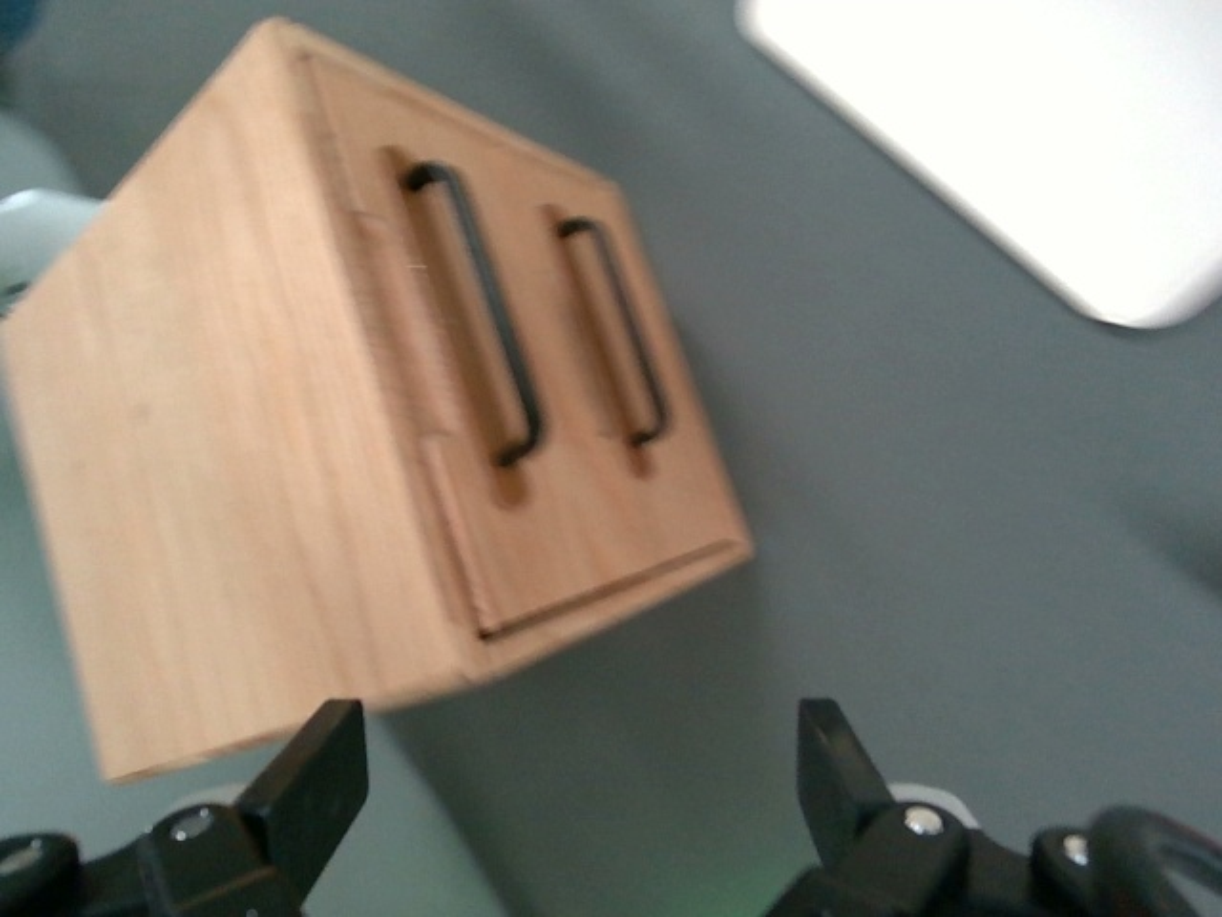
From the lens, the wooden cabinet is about 33.5 centimetres away.
